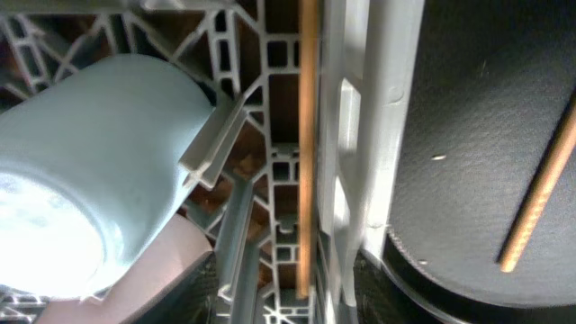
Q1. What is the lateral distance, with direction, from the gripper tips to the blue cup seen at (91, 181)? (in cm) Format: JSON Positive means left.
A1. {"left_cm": 5.5}

